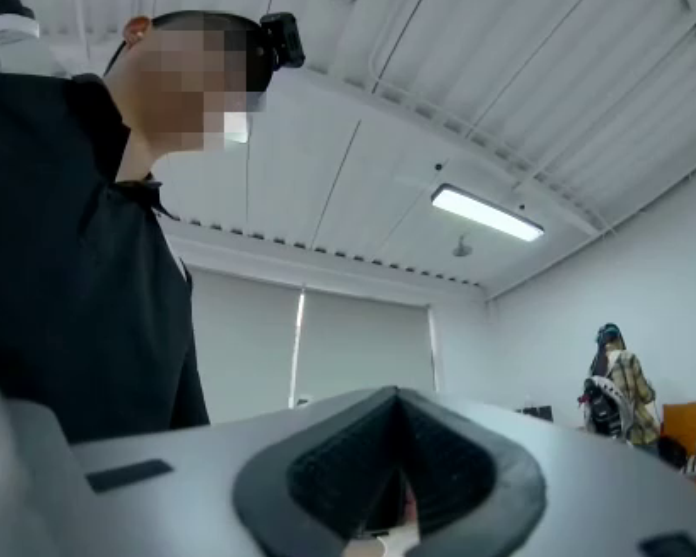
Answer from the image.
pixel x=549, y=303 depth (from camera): 262 cm
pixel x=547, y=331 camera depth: 257 cm
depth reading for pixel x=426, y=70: 122 cm
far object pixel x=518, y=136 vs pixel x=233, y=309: pixel x=233, y=309
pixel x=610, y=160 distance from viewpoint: 138 cm
